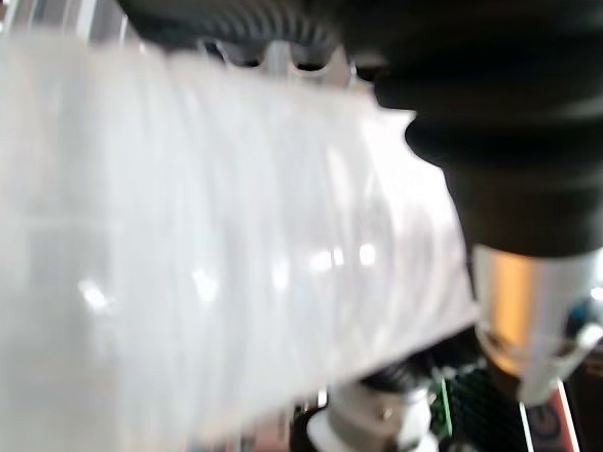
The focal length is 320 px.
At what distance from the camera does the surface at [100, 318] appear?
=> Somewhere near 69 millimeters.
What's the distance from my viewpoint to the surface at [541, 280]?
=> The camera is 66 millimeters from the surface at [541, 280].
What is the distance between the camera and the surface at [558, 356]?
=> Its depth is about 77 millimeters.
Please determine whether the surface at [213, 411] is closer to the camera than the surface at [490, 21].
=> No
